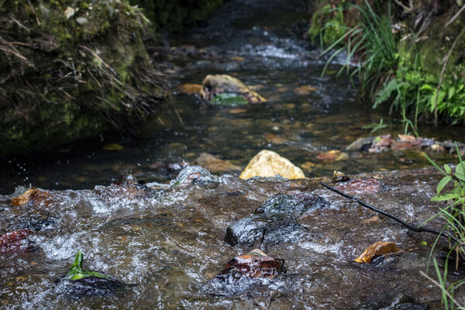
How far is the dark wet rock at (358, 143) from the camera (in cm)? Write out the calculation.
Endpoints: (345, 147), (373, 140)
True span ~ 29.7 cm
Span in the image = sqrt((373 - 345)**2 + (147 - 140)**2) = 29 px
Focal length ~ 420 px
Depth = focal length * true span / span in the image = 420 * 29.7 / 29 = 430.1 cm
